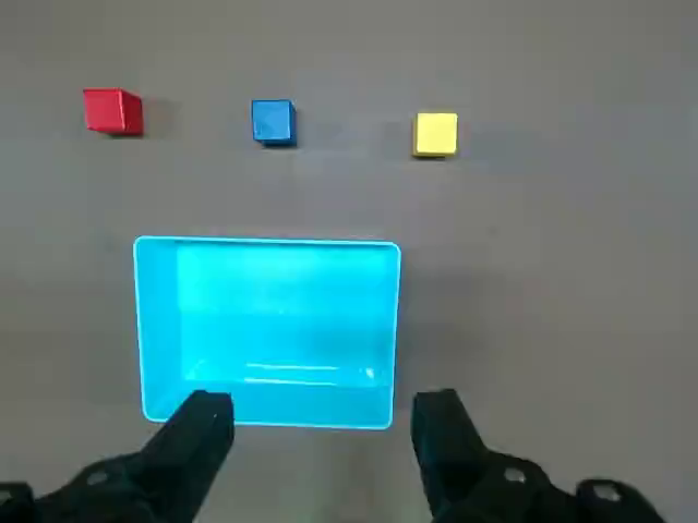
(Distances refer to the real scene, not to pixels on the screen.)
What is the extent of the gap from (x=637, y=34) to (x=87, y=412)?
95.3 cm

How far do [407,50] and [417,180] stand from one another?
170 mm

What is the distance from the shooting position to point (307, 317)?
24.23 inches

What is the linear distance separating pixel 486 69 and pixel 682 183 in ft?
1.04

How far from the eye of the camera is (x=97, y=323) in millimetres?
623

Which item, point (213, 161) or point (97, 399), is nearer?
point (213, 161)

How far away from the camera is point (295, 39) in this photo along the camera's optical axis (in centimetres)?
55.6

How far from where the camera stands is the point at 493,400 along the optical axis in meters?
0.64

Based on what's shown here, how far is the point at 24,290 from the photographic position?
24.25 inches

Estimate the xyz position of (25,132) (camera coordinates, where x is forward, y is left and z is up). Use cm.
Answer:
(57.9, 45.2, 18.5)

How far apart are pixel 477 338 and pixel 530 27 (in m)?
0.43

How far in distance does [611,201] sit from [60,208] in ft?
2.55

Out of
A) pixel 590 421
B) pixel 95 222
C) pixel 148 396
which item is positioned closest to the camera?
pixel 148 396

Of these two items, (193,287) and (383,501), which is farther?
(383,501)

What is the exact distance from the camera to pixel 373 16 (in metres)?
0.55

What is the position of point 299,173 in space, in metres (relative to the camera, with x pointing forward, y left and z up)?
(0.584, 0.073, 0.128)

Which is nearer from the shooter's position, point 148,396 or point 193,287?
point 148,396

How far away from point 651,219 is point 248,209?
569mm

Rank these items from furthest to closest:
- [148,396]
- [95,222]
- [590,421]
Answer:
[590,421], [95,222], [148,396]

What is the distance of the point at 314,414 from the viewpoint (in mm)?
565

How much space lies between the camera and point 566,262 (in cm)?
60.0

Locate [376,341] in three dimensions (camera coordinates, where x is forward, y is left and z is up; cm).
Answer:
(62.0, -3.6, -11.1)

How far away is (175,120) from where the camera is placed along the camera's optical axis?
0.57m
